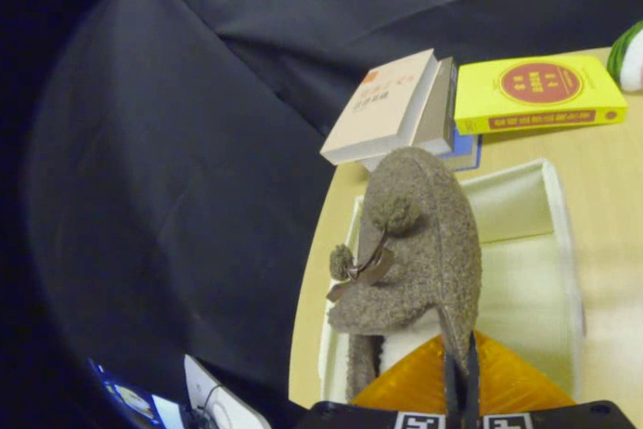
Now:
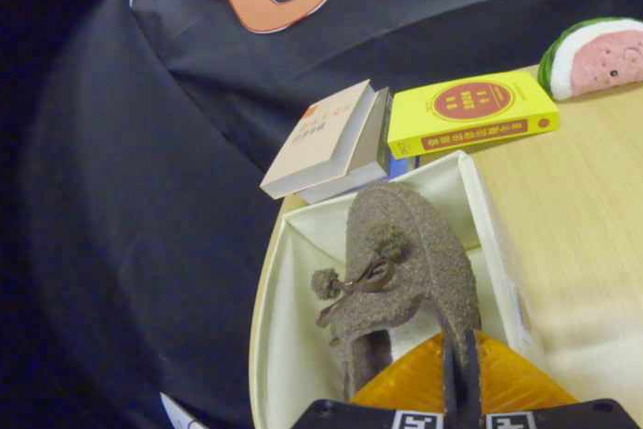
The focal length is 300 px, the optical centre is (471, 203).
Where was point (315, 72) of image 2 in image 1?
[374, 36]
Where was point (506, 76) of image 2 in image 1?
[575, 60]
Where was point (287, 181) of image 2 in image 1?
[348, 150]
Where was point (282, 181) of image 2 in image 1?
[344, 150]
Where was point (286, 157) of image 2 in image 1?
[347, 124]
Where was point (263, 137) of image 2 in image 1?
[320, 99]
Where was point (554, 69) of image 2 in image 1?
[625, 61]
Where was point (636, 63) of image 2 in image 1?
out of view
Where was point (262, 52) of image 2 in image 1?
[317, 16]
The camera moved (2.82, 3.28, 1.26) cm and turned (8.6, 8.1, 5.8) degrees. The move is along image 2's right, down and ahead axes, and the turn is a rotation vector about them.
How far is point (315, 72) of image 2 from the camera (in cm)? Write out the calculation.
In image 1: (374, 36)
Lens distortion: too large to triangulate
Depth ≈ 64.0 cm
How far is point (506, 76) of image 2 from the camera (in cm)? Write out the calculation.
In image 1: (575, 60)
Lens distortion: too large to triangulate
Depth ≈ 51.7 cm
